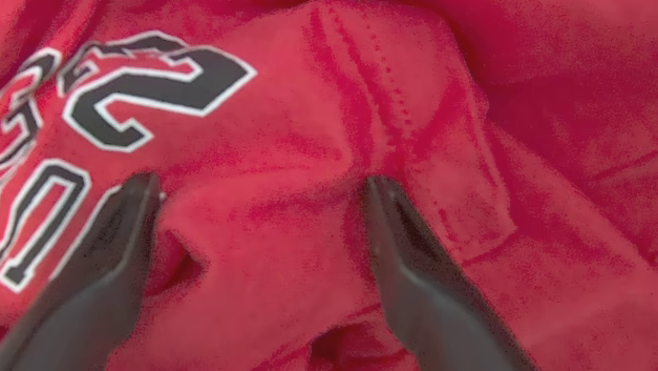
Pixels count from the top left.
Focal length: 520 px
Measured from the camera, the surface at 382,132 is 10 centimetres away.
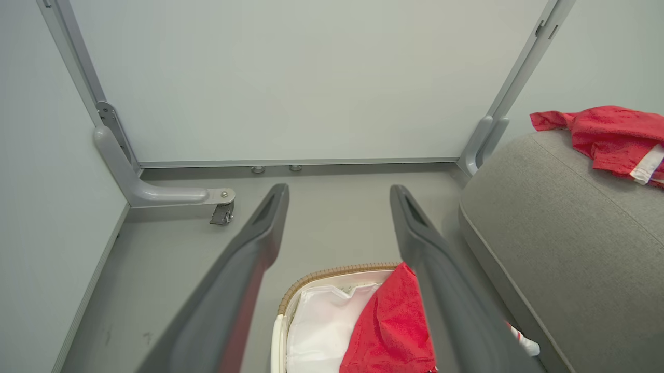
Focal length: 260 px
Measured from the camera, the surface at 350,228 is 65 centimetres away.
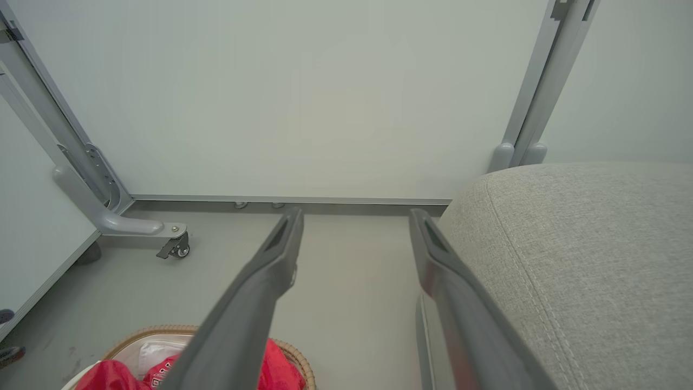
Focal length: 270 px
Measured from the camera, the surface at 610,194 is 24 centimetres away.
